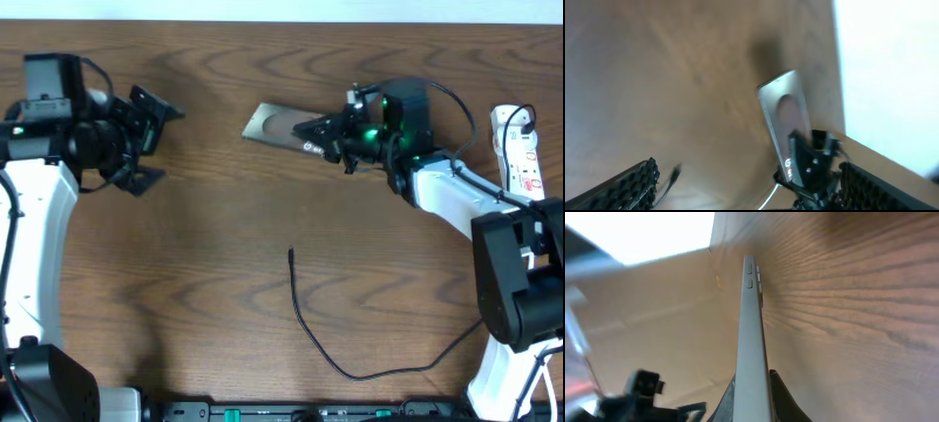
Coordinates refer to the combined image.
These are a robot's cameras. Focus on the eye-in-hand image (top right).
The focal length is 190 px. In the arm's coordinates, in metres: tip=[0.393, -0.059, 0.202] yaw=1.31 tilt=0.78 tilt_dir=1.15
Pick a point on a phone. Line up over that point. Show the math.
Phone: pixel (784, 114)
Spot straight below the gripper: (629, 63)
Offset right in the image ≈ 0.146 m
Offset up in the image ≈ -0.080 m
Image right, in the arm's axes = (cos(yaw), sin(yaw)) = (cos(1.31), sin(1.31)) = (0.258, 0.966)
Image up, in the arm's axes = (-sin(yaw), cos(yaw)) = (-0.966, 0.258)
Move = offset right · image right + offset up · image up = 0.146 · (0.258, 0.966) + (-0.080) · (-0.966, 0.258) = (0.115, 0.120) m
New position = tip + move = (0.393, -0.059) + (0.115, 0.120) = (0.508, 0.061) m
Length of the move = √(0.115² + 0.120²) = 0.166 m
Lined up before the move (within 0.02 m)? 0.166 ≥ 0.02, so no
